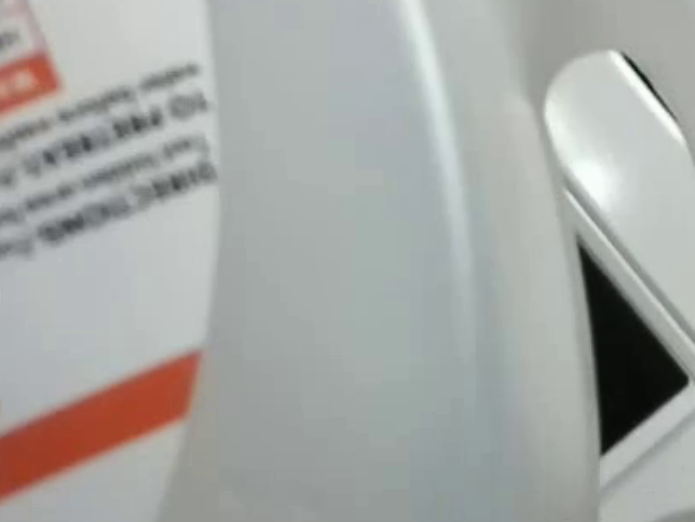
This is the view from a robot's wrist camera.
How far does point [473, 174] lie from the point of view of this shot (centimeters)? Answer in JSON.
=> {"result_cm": 16.4}
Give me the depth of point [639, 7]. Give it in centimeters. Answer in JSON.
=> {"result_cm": 16.5}
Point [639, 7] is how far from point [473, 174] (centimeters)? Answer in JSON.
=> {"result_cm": 3.2}
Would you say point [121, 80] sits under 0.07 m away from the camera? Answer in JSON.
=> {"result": false}
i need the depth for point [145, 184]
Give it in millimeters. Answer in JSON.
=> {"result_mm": 172}
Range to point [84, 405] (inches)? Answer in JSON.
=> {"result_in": 6.7}
